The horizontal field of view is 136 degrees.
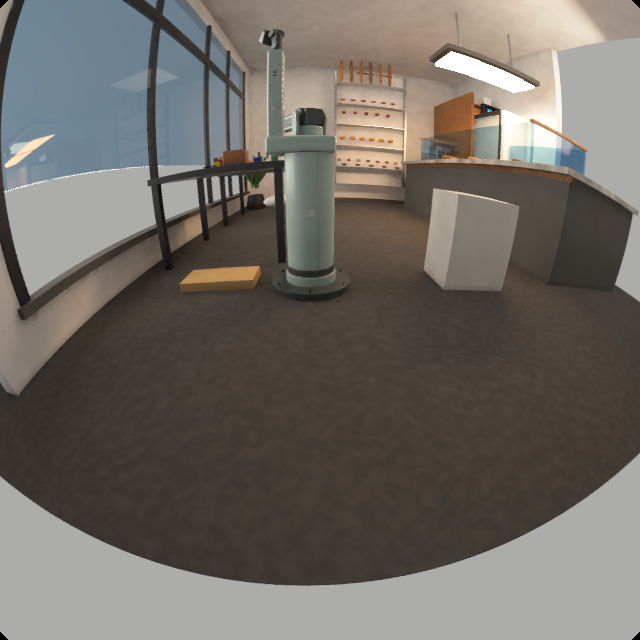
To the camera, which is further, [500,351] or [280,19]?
[280,19]

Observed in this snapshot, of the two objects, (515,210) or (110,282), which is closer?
(515,210)

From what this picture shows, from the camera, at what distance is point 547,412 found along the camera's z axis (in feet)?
2.324

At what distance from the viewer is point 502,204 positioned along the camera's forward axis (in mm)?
1307

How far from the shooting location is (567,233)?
1.541m

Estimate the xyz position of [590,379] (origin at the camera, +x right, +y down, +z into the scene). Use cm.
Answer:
(130.2, 28.6, 80.4)

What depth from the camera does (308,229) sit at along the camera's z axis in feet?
4.418

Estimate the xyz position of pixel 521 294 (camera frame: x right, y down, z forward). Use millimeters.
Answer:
(1486, -188, 1595)

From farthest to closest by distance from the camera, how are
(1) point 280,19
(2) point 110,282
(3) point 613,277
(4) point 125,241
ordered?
1. (1) point 280,19
2. (3) point 613,277
3. (4) point 125,241
4. (2) point 110,282

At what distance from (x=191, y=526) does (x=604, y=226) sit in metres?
3.570

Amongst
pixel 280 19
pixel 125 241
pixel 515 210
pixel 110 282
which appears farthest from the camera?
pixel 280 19

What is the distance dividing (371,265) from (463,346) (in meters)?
1.057

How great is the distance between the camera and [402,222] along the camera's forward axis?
3699 mm

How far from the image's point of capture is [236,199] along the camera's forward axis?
4772 mm

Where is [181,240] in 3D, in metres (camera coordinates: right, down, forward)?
(-1.557, -0.894, 2.665)

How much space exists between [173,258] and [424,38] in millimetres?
5421

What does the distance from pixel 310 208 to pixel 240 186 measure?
3.565m

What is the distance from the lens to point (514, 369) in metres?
0.930

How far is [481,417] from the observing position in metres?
0.744

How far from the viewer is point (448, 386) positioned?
0.881m

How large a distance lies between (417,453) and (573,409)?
73.5 centimetres

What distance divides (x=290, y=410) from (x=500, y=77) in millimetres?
4750
